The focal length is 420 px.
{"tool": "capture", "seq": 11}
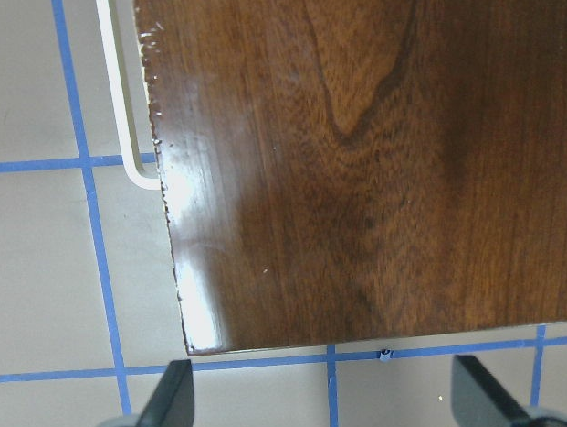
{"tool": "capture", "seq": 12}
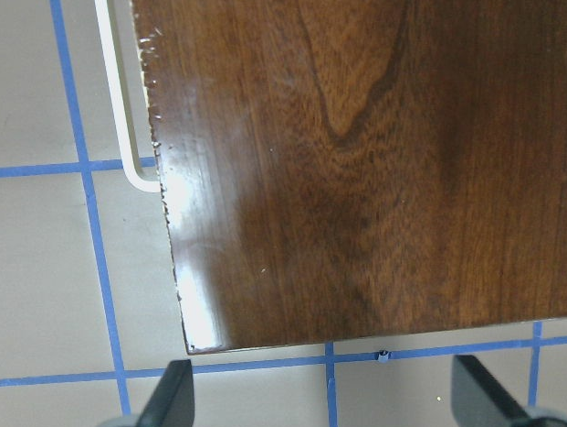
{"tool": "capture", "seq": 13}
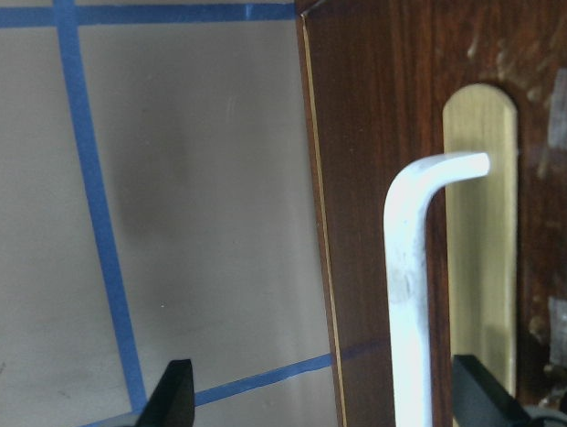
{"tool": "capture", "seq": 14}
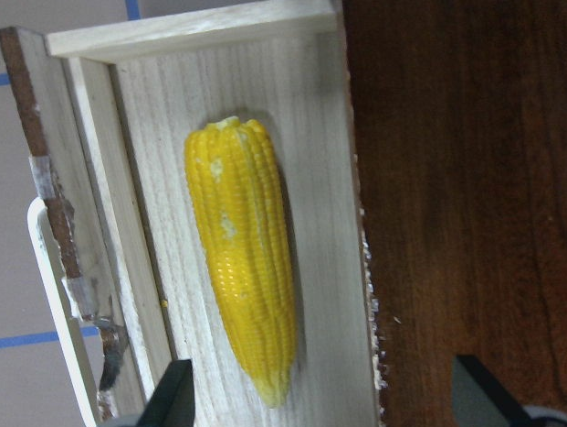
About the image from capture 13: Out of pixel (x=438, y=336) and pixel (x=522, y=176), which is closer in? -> Pixel (x=522, y=176)
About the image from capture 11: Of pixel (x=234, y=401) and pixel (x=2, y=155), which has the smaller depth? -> Pixel (x=2, y=155)
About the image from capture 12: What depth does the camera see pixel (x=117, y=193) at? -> 44.2 cm
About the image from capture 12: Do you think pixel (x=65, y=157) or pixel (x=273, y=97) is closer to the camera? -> Pixel (x=273, y=97)
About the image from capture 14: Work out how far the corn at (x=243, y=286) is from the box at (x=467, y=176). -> 12.8 cm
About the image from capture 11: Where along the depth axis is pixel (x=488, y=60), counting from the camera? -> 21.2 cm
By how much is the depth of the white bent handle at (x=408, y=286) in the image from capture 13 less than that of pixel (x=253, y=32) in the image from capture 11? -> 7.6 cm
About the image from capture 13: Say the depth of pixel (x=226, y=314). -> 28.0 cm
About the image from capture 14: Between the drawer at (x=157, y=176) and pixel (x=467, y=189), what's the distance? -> 17.9 cm
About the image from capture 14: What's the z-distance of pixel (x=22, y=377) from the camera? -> 41.9 cm
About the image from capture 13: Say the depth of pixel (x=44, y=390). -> 25.1 cm
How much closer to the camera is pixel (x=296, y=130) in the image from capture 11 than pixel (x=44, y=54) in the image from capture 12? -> 19.4 cm
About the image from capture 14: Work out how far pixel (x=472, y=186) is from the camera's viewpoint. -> 18.7 cm
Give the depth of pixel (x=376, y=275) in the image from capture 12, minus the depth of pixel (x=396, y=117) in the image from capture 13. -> 6.0 cm
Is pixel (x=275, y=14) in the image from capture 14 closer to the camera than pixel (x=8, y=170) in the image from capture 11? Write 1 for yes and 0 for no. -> 1
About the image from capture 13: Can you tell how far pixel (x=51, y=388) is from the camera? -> 25.2 cm
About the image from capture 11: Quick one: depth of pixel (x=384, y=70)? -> 21.2 cm
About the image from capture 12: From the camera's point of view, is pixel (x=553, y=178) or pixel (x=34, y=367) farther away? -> Pixel (x=34, y=367)
